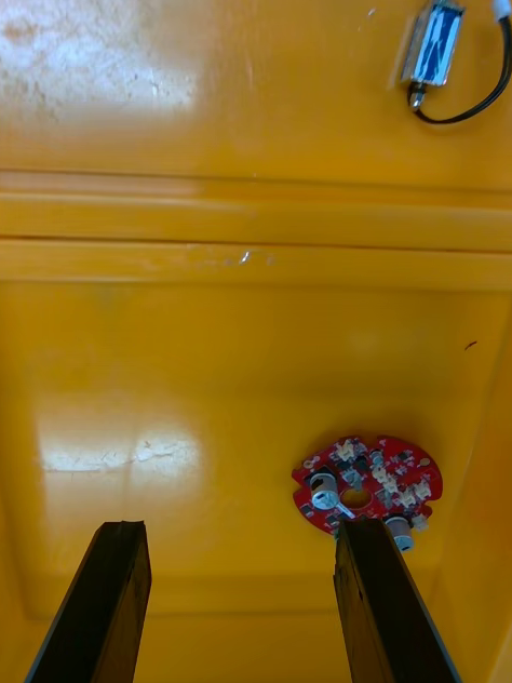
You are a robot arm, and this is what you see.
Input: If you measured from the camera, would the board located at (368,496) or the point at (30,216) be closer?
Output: The point at (30,216)
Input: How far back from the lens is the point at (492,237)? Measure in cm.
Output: 15.6 cm
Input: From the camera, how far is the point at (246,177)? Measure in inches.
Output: 7.9 in
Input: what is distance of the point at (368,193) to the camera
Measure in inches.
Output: 7.9 in
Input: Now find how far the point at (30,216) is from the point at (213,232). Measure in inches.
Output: 2.5 in
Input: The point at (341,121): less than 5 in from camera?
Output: No
